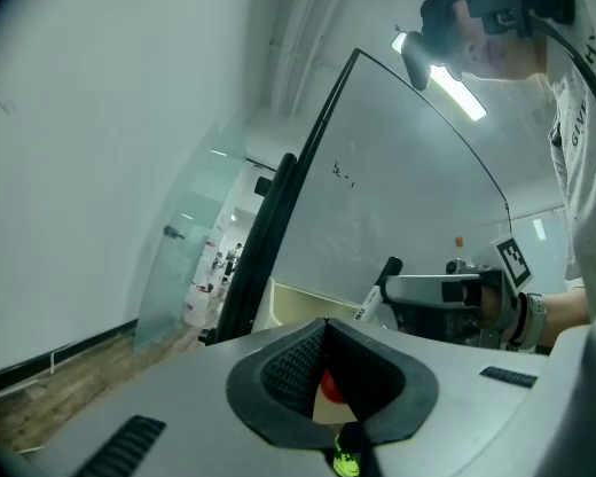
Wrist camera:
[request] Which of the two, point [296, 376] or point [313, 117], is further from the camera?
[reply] Point [313, 117]
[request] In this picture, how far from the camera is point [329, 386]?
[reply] 11.1 centimetres
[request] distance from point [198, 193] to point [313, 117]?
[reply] 221.7 centimetres
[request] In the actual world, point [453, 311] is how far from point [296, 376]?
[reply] 15.8 centimetres
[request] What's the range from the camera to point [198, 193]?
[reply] 182.3 centimetres
